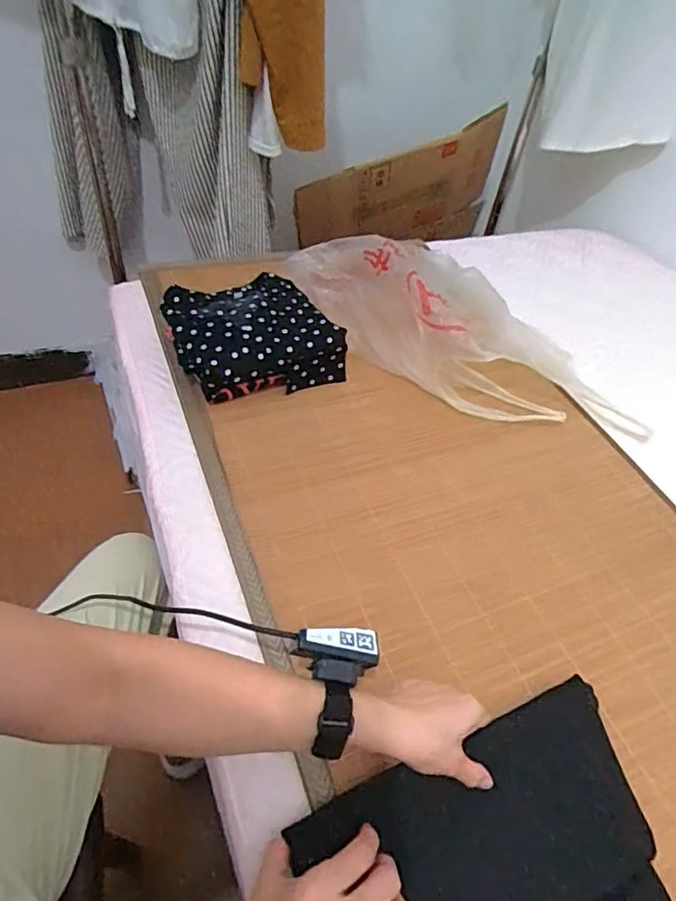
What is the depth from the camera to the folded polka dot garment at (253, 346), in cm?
82.1
